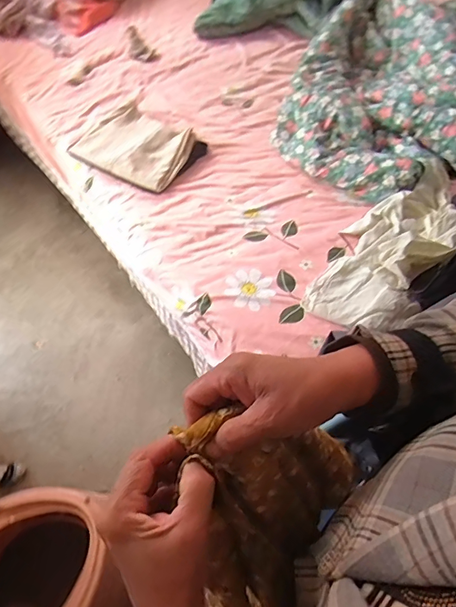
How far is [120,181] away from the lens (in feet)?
4.332

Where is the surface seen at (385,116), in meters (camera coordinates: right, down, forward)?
(0.492, -0.587, 1.337)

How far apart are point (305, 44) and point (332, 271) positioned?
1.028m

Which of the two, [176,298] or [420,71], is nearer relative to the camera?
[176,298]

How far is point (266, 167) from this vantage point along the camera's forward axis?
1.360 meters

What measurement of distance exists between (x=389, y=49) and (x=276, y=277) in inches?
40.77

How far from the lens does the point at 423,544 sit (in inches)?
9.16

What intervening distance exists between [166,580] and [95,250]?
167.5cm

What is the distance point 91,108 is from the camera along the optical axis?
150.1 cm

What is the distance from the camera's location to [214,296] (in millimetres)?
1068

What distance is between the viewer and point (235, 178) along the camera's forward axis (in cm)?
134.1

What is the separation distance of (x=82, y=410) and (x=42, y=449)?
0.168m

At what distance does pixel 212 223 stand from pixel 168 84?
2.187ft

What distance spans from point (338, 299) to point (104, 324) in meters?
0.951

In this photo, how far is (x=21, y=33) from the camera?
70.07 inches

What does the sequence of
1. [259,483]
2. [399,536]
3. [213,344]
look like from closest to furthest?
[399,536] → [259,483] → [213,344]

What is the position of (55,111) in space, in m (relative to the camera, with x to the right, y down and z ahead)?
(-0.612, -0.680, 1.517)

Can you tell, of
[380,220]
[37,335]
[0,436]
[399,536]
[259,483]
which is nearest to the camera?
[399,536]

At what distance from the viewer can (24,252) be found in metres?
1.796

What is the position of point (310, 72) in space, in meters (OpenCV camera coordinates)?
(0.279, -0.781, 1.440)

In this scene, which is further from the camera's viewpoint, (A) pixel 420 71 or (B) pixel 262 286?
(A) pixel 420 71

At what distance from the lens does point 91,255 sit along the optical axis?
181.4cm

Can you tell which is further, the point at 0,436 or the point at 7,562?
the point at 0,436
